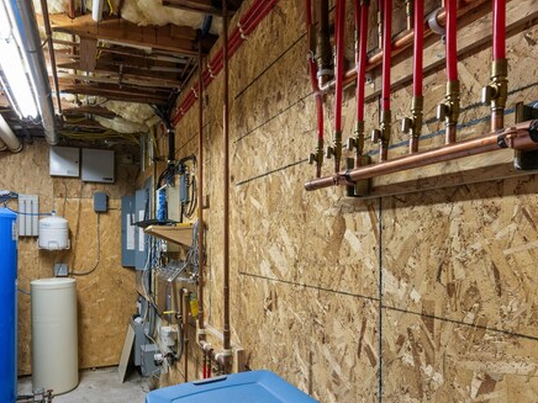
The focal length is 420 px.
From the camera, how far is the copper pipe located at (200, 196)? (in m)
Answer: The distance from the camera to the copper pipe located at (200, 196) is 2.592 metres.
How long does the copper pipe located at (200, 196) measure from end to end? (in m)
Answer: End to end, the copper pipe located at (200, 196) spans about 1.729 metres.
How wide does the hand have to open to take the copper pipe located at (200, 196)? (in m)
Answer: The estimated width of the copper pipe located at (200, 196) is 0.030 metres.
